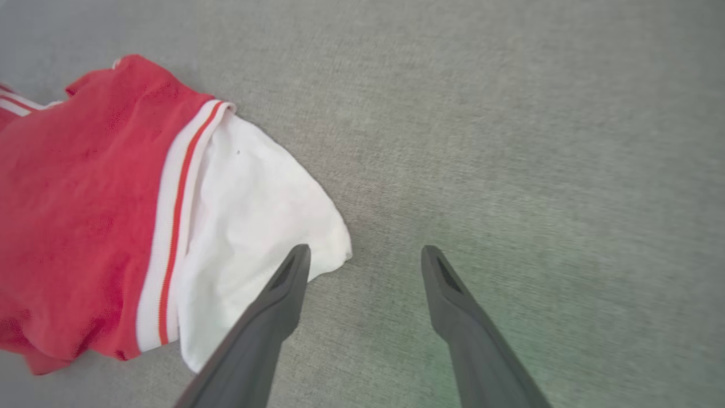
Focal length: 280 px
**Question:** From the camera, how far is the spot at (229, 291)? Roughly is fine. Say it as you would aloud.
**Answer:** Thirteen centimetres

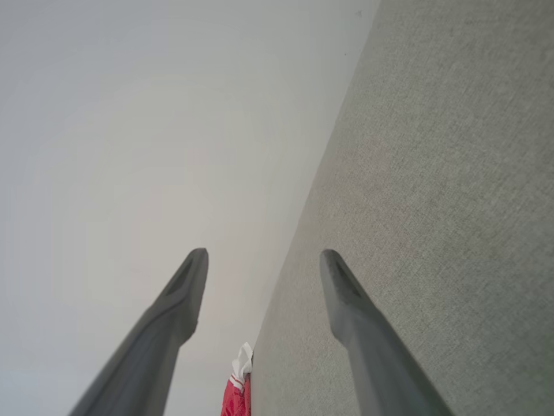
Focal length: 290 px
**Question:** From the camera, how far is the spot at (430, 162)? Roughly is fine. Say it as you would aloud.
**Answer:** Eighteen centimetres

